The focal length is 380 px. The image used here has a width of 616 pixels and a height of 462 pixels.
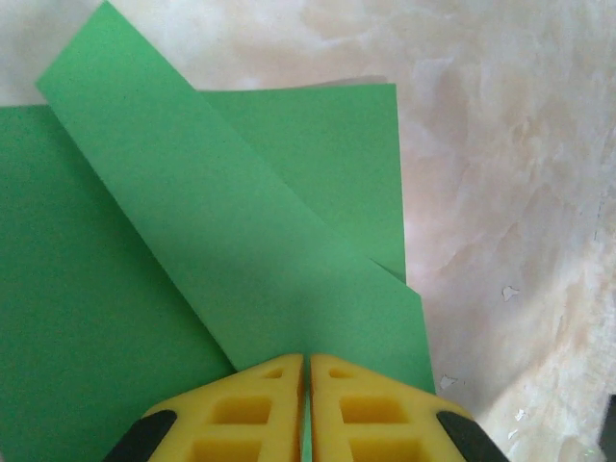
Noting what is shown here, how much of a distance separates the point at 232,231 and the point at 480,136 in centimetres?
10.4

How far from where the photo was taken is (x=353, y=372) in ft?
0.26

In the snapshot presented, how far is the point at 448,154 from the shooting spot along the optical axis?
0.406 feet

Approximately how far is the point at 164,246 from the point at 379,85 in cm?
7.0

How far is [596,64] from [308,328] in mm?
218

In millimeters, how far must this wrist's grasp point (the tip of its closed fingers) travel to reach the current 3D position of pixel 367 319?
22

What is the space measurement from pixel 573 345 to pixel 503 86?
0.18 m

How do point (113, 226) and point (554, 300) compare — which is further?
point (554, 300)

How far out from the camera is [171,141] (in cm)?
6.6

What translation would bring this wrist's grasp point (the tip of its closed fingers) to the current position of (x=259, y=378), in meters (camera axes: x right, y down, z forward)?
(-0.009, -0.005, -0.017)

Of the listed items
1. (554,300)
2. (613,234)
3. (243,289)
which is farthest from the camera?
(613,234)

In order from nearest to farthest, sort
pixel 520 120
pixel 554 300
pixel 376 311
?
pixel 376 311 → pixel 520 120 → pixel 554 300

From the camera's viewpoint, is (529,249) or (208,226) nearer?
(208,226)

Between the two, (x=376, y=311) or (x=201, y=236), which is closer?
(x=201, y=236)

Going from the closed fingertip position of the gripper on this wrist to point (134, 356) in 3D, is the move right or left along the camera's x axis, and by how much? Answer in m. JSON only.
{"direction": "left", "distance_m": 0.032}

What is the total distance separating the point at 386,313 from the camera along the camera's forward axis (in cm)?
10.6

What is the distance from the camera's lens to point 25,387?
60 mm

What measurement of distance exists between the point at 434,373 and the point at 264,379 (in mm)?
83

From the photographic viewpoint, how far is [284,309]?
3.35 inches

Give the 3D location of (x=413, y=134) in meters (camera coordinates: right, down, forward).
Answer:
(0.033, -0.030, 0.112)

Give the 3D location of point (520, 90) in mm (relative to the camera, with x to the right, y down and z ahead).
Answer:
(87, -57, 149)

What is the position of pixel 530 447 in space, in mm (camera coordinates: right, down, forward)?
(125, 116, 204)

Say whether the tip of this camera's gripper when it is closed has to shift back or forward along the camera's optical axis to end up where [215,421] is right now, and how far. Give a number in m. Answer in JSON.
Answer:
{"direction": "back", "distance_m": 0.025}

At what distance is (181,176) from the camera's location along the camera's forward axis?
0.223 ft

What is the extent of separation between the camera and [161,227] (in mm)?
67

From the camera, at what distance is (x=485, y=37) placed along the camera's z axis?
12.9 centimetres

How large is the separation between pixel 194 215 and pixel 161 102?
0.067 feet
